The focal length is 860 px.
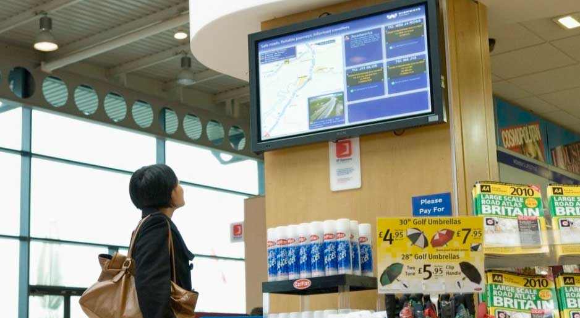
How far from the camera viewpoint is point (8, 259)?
1226 centimetres

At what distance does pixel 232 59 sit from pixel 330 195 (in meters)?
1.38

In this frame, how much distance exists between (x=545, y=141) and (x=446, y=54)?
194 inches

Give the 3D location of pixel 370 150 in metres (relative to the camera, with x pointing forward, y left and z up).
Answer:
(4.48, -0.42, 0.05)

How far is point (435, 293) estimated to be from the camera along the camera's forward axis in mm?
2729

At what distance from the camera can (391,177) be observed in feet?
14.4

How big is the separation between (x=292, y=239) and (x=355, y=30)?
3.93 feet

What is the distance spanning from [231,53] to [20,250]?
807cm

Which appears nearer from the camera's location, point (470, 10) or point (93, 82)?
point (470, 10)

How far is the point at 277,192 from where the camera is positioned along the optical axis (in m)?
4.79

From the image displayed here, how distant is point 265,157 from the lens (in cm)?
484

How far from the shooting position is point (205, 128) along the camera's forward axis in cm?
1510

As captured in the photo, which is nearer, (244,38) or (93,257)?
(244,38)

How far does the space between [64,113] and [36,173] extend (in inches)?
38.6

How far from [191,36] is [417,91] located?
1.55 metres

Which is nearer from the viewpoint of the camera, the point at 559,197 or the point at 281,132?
the point at 559,197

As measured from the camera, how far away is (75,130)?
13398 millimetres

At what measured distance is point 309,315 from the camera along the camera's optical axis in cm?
371

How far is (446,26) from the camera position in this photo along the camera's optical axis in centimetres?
439

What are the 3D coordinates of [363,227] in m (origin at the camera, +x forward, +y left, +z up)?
(3.89, -0.33, -0.31)

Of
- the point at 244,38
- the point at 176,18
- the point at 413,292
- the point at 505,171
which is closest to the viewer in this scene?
the point at 413,292

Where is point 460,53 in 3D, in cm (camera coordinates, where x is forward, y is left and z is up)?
(443, -88, 54)

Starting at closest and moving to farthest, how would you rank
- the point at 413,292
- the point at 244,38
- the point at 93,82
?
the point at 413,292
the point at 244,38
the point at 93,82
